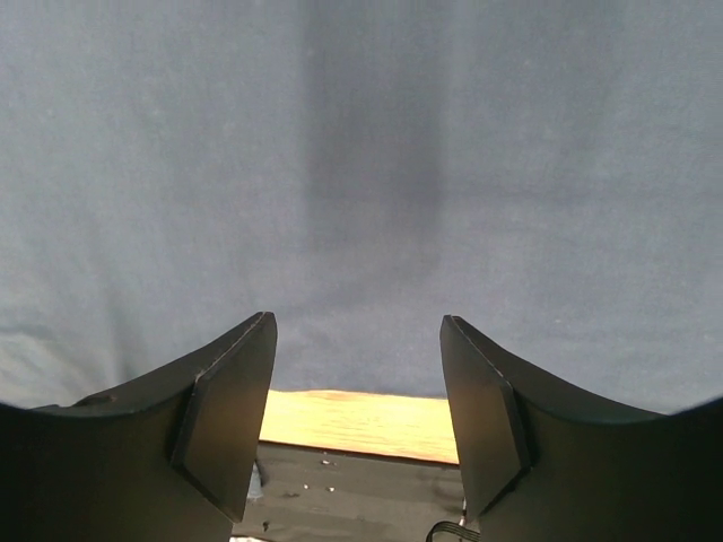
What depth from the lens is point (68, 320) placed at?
0.26 meters

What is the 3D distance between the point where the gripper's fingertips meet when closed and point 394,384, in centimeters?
11.3

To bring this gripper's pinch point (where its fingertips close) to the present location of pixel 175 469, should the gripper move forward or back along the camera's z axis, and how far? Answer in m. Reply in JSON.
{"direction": "back", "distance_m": 0.076}

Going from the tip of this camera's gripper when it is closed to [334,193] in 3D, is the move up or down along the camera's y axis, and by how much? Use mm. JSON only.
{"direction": "up", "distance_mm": 53}

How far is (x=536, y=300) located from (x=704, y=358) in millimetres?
87

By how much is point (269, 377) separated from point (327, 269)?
8.6cm

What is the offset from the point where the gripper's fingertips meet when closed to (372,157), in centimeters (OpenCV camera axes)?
(0.7, -6.7, 4.1)

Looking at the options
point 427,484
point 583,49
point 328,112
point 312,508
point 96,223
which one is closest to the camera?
point 583,49

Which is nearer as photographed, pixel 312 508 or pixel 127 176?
pixel 127 176

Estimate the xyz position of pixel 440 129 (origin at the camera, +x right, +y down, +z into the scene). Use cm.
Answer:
(3.1, -5.8, 18.0)

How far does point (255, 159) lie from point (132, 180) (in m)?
0.07

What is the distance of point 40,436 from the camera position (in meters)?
0.05

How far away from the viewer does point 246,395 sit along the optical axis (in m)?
0.12

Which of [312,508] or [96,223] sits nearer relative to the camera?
[96,223]

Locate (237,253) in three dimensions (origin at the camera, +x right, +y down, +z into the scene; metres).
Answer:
(-0.064, -0.009, 0.225)

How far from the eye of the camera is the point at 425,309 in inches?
8.80

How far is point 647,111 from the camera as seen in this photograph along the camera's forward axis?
165 mm

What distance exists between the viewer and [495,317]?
21.9 cm

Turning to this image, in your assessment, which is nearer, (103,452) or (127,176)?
(103,452)

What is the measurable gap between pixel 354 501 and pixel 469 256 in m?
0.20

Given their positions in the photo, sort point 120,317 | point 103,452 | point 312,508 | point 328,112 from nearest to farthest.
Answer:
point 103,452
point 328,112
point 120,317
point 312,508

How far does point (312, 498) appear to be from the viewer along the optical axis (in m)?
0.31

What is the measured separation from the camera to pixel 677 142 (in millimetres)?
169

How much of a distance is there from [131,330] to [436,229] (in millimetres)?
187

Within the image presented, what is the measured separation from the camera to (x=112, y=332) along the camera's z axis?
0.26 meters

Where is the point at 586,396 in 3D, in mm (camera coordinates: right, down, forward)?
(40, 23, 79)
